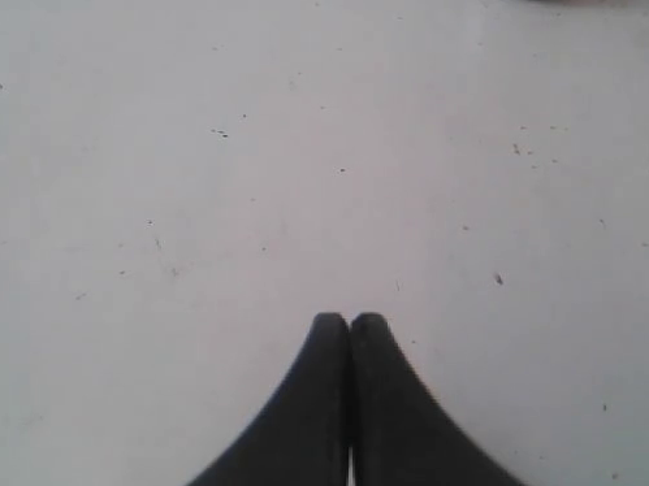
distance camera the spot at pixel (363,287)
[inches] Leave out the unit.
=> 10.5
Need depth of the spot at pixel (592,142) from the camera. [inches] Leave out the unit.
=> 12.5
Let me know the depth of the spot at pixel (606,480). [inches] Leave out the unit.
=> 8.8
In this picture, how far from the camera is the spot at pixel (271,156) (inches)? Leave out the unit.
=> 12.2
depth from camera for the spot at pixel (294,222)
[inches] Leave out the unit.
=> 11.3
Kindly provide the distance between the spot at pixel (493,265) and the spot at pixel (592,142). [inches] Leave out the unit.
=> 3.8
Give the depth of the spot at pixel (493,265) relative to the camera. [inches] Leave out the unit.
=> 10.8
